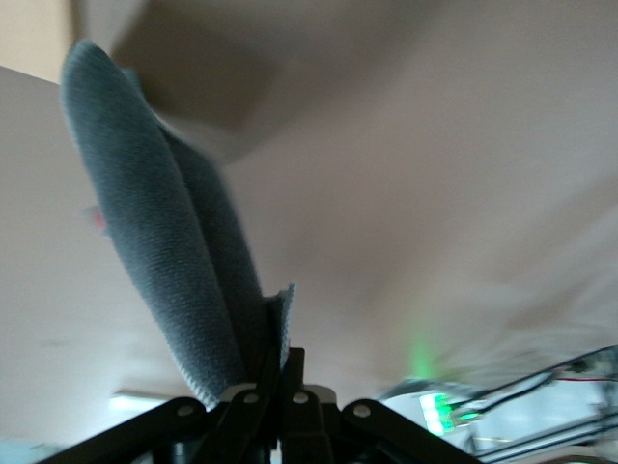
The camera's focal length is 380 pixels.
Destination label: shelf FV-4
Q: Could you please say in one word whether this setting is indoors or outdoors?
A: Indoors
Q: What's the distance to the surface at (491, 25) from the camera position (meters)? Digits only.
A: 0.265
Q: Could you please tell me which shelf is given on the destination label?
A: Shelf FV-4
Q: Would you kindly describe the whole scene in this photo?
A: A black gripper at the bottom of the view is holding up a folded grey-blue cloth. Behind it is a pale, blurry background, with a glowing green light and some dark bars and cables at the lower right.
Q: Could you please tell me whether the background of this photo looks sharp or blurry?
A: The background looks blurry.
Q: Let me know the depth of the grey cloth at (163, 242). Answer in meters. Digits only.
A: 0.163
